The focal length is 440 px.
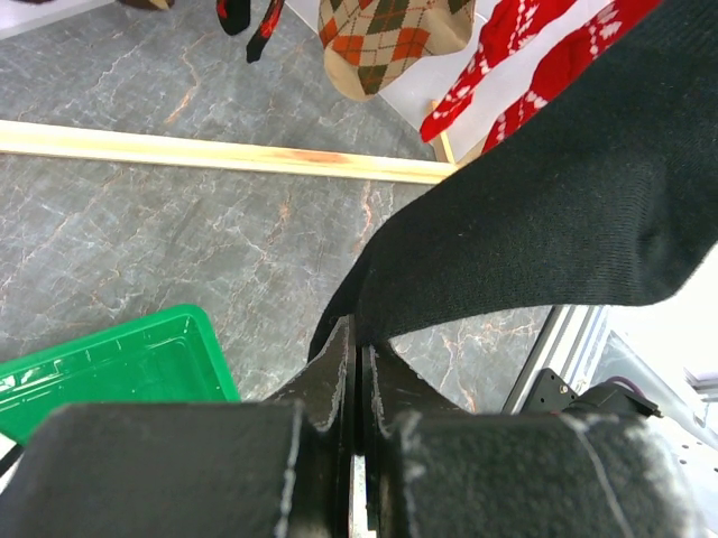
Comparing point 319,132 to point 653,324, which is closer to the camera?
point 319,132

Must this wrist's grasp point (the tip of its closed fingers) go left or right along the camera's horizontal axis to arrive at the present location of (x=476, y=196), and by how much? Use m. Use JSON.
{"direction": "right", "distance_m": 0.038}

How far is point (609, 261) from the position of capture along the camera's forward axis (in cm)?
12.9

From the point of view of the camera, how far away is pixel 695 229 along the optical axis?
0.135 m

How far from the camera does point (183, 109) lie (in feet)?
1.718

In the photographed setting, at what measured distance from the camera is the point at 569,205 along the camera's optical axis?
0.432 feet

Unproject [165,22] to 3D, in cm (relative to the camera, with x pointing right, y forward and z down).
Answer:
(-25.7, 55.8, -31.9)

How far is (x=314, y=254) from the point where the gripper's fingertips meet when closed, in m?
0.383

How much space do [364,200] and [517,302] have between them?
1.566ft

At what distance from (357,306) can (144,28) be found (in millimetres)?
585

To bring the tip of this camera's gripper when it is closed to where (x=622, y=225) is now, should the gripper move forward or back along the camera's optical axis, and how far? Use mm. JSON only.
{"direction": "back", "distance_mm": 18}

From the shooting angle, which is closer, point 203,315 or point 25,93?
point 203,315

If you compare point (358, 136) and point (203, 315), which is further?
point (358, 136)

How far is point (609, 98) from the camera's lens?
0.487 feet

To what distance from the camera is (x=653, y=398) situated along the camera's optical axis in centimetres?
68.1

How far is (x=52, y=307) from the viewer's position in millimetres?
395

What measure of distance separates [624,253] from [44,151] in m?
0.503

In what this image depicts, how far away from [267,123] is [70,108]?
21.6 centimetres

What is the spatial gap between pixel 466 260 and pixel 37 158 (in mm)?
486

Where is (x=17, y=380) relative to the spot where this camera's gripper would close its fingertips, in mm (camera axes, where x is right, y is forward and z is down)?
(-264, 183, 65)

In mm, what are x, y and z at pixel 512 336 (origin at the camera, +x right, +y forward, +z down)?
(203, 607, 91)

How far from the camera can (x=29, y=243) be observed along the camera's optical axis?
1.331ft

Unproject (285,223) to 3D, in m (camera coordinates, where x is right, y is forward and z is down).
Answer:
(-0.095, 0.524, -0.056)

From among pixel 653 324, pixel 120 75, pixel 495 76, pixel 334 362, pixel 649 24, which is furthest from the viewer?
pixel 653 324

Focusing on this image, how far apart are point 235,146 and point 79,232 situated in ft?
0.589

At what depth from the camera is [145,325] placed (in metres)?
0.364

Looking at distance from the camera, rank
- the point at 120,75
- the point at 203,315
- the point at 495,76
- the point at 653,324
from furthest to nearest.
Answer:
the point at 653,324 > the point at 495,76 > the point at 120,75 > the point at 203,315
